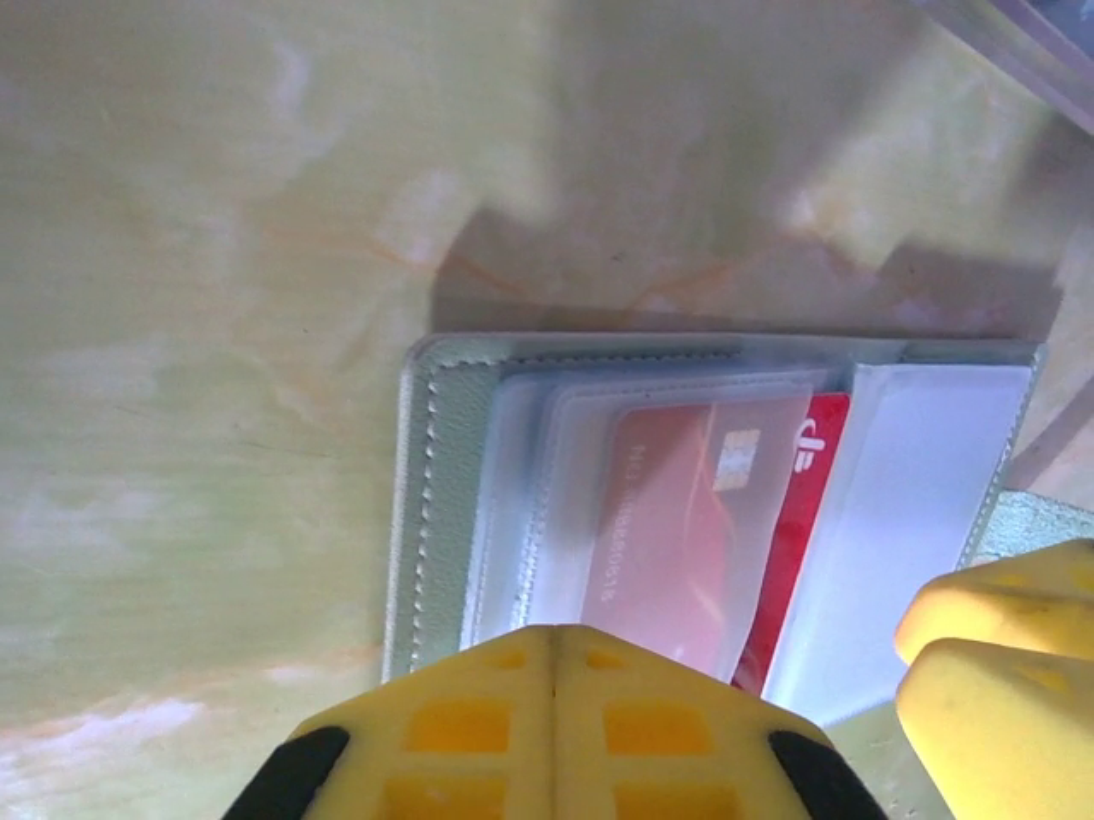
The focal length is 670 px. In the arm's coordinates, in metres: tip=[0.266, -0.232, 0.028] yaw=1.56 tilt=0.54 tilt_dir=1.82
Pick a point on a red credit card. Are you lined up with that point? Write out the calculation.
Red credit card: pixel (817, 436)
Where the gripper would land: (534, 595)
Gap right in the image ≈ 0.058 m
Gap up in the image ≈ 0.014 m
Image right, in the arm's axes = (cos(yaw), sin(yaw)) = (cos(1.56), sin(1.56)) = (0.011, 1.000)
Image up, in the arm's axes = (-sin(yaw), cos(yaw)) = (-1.000, 0.011)
Move = gap right × image right + gap up × image up = 0.058 × (0.011, 1.000) + 0.014 × (-1.000, 0.011) = (-0.013, 0.058) m
Goal = tip + move = (0.266, -0.232) + (-0.013, 0.058) = (0.253, -0.174) m
Length of the move = √((-0.013)² + 0.058²) = 0.059 m
Lined up (within 0.02 m)? 0.059 ≥ 0.02, so no
